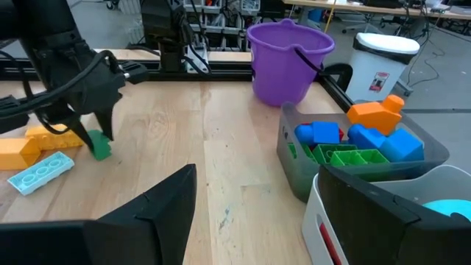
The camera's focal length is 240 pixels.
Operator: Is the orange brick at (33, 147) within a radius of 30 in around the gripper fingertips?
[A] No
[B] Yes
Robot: B
